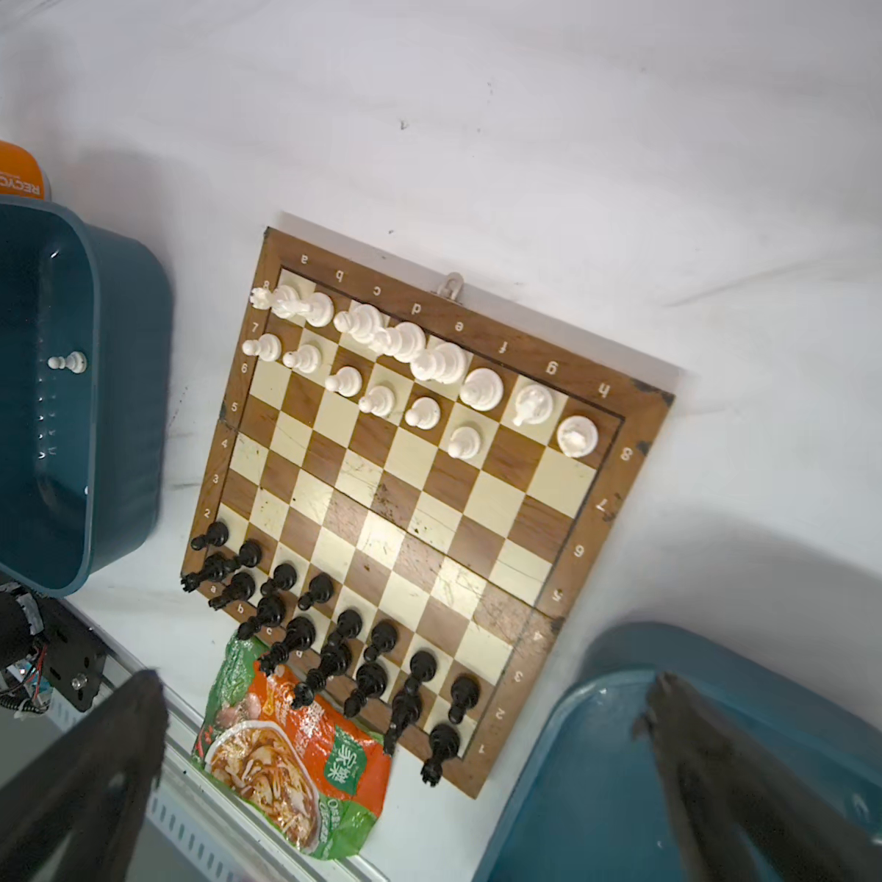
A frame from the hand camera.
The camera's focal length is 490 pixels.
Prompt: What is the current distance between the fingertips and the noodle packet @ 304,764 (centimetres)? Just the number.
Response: 30.2

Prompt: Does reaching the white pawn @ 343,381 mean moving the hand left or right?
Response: left

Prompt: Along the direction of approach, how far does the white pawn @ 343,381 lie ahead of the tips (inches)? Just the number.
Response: 7.7

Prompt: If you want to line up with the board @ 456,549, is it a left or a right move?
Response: right

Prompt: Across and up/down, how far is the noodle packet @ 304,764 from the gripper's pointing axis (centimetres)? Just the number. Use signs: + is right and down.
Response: (-6.5, 26.0)

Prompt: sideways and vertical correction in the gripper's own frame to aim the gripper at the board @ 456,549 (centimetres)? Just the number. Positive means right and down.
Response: (3.1, 9.5)

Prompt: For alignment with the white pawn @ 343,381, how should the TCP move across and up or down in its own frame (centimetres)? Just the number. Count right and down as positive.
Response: (-3.1, 2.1)

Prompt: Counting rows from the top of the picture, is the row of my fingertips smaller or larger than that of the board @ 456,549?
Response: larger

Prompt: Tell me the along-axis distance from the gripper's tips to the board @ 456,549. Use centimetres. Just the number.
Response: 14.9

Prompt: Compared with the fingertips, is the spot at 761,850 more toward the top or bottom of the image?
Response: bottom

